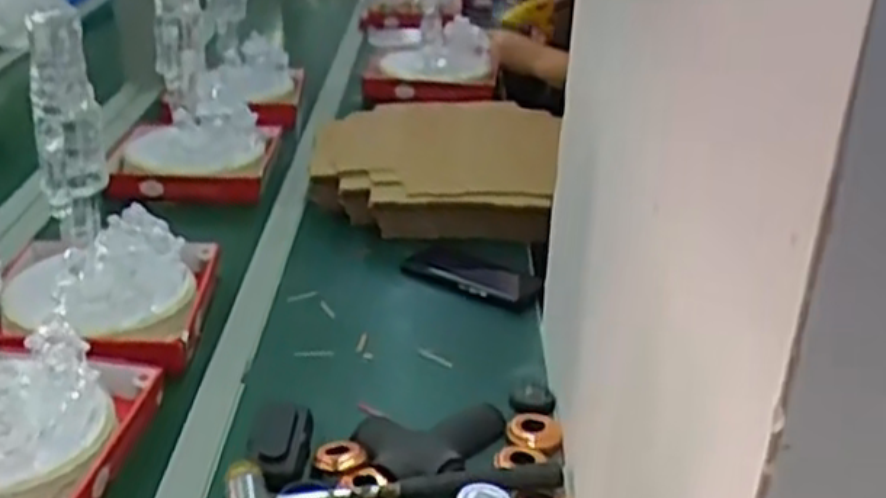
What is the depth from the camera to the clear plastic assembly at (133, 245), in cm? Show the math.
Edge pixels: (64, 7), (35, 329)
Real size across the view ≈ 31.8 cm
Size in the image = sqrt((64 - 35)^2 + (329 - 7)^2) = 323 px
Focal length ≈ 1030 px
Distance from the camera = focal length * real size / size in the image = 1030 * 31.8 / 323 = 101.4 cm
